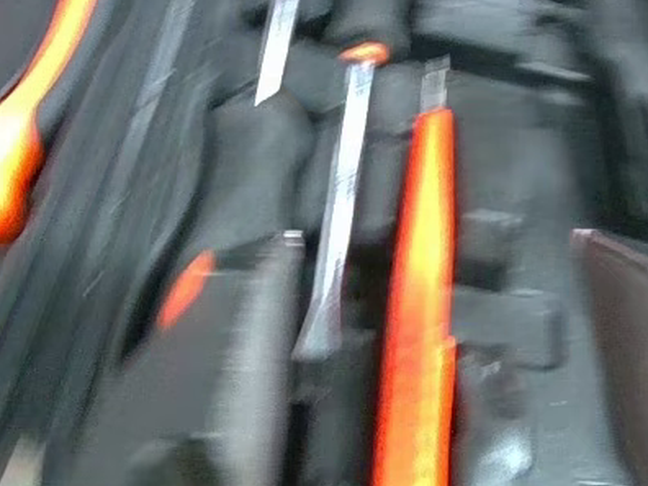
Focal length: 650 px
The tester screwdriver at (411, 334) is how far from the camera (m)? 0.132
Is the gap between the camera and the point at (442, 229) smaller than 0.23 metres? yes
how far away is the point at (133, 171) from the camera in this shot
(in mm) 135
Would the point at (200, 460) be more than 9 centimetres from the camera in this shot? no
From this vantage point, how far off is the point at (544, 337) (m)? 0.153
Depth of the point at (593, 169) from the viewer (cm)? 17.9
